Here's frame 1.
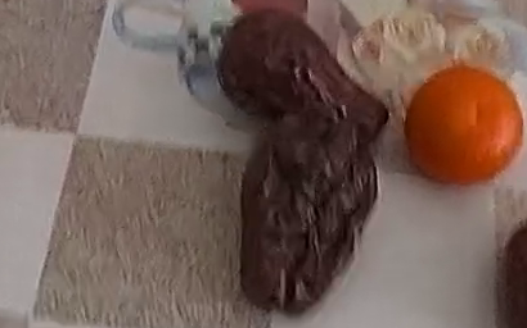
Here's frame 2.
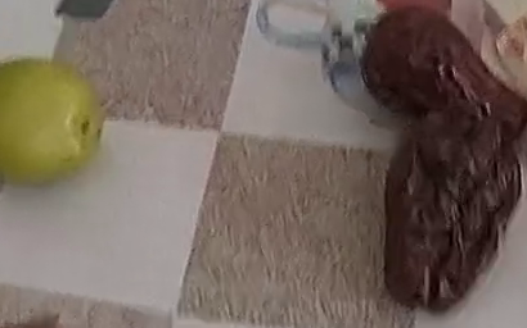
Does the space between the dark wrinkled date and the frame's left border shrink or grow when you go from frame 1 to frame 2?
grow
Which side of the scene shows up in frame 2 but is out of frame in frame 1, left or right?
left
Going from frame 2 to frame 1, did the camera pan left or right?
right
